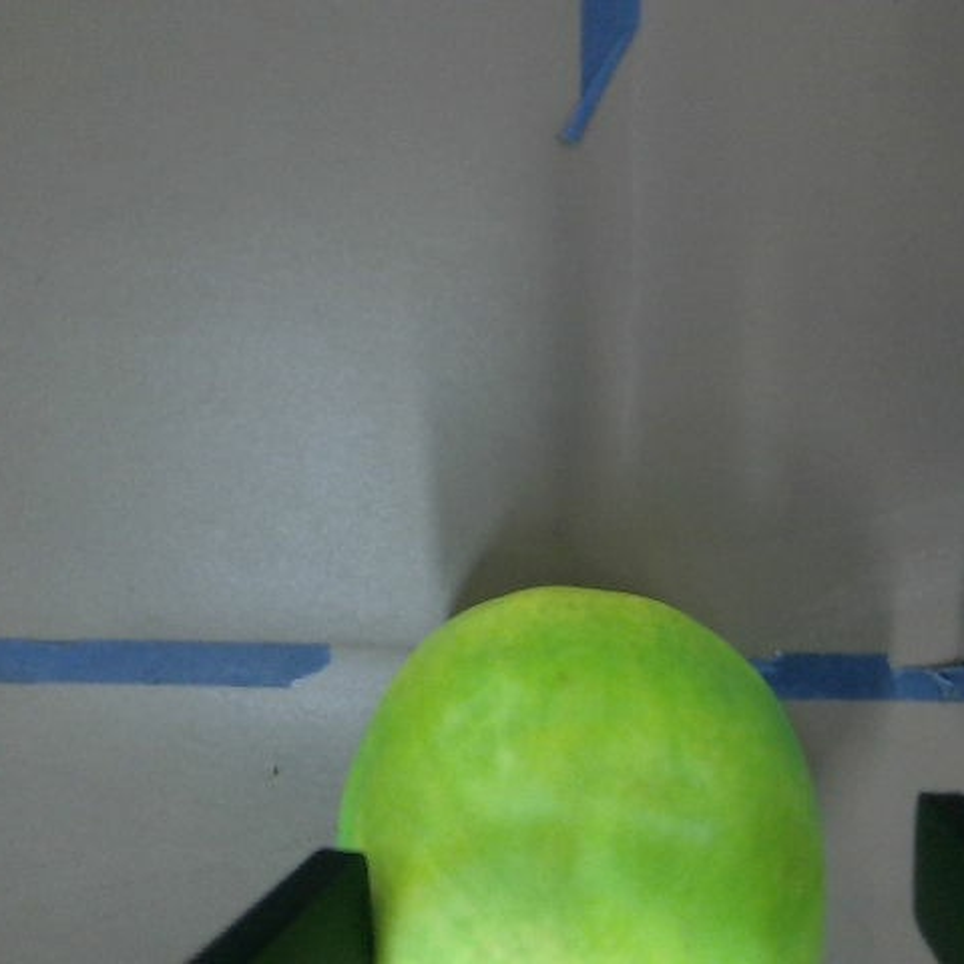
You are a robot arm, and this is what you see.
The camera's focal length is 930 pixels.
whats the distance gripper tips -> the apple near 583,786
4.1 cm.
